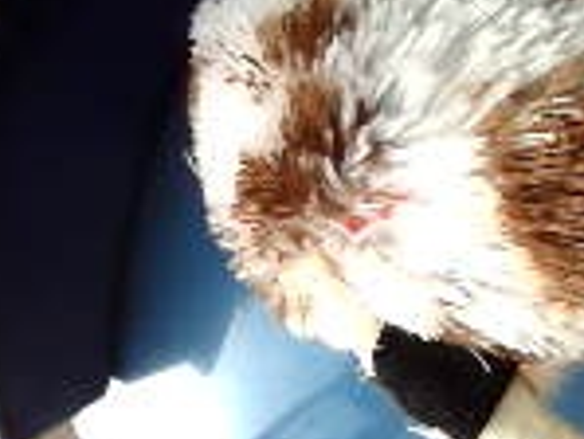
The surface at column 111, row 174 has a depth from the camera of 14.0 centimetres.
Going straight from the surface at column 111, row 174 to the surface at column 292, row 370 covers 12.5 centimetres.
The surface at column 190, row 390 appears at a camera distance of 13.7 centimetres.
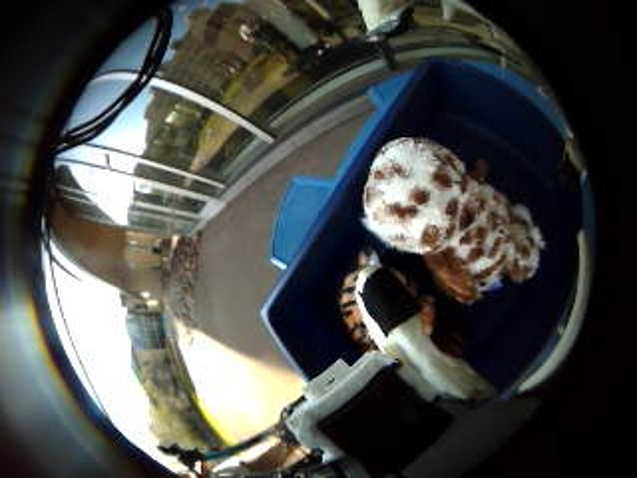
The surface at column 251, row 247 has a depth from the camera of 166.9 centimetres.
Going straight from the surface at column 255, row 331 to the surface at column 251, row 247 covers 96.5 centimetres.
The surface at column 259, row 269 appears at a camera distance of 152.4 centimetres.
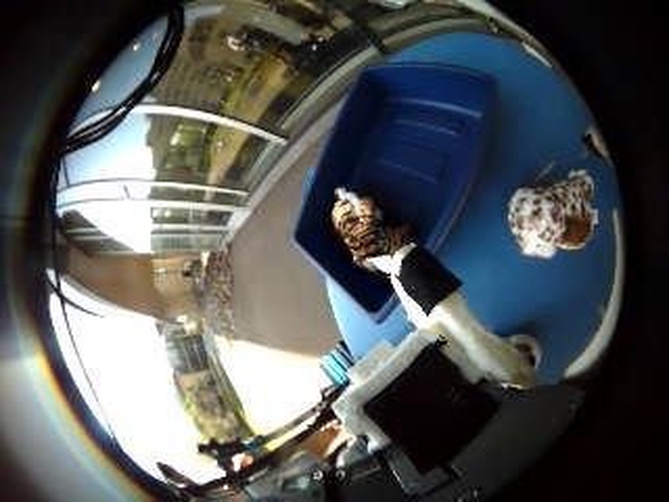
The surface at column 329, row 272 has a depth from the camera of 26.4 centimetres.
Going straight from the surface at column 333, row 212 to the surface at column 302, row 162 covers 166.1 centimetres.
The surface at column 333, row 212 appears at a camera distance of 28.6 centimetres.
